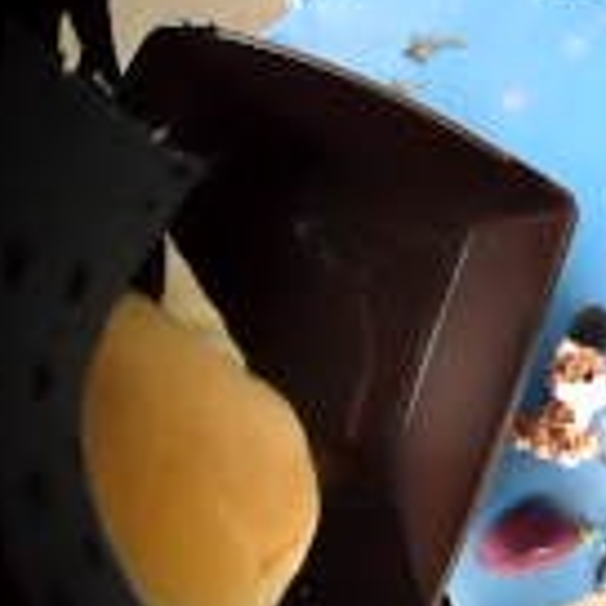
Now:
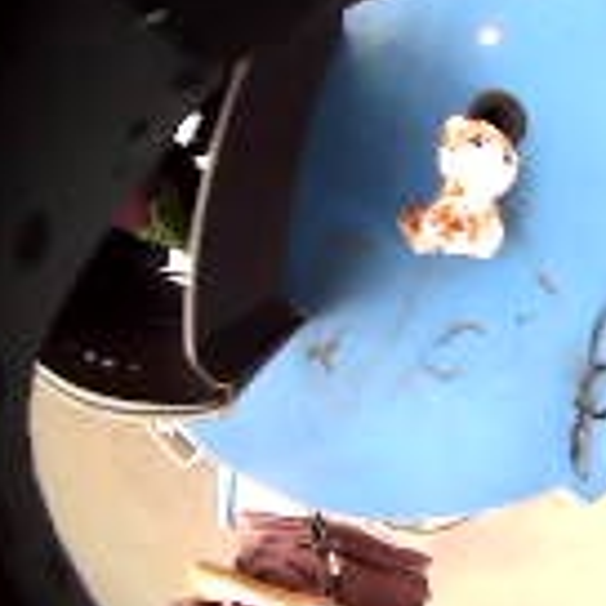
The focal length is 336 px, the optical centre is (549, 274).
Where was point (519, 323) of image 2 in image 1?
[578, 488]
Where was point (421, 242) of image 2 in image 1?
[532, 452]
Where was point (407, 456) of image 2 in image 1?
[471, 588]
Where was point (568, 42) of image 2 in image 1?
out of view
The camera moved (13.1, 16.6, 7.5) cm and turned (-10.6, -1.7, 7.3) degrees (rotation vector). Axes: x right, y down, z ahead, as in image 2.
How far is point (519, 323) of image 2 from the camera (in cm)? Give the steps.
In image 1: (578, 488)
Lens distortion: too large to triangulate
Depth by eye ≈ 42.3 cm
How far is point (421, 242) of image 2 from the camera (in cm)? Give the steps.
In image 1: (532, 452)
Lens distortion: too large to triangulate
Depth by eye ≈ 29.3 cm
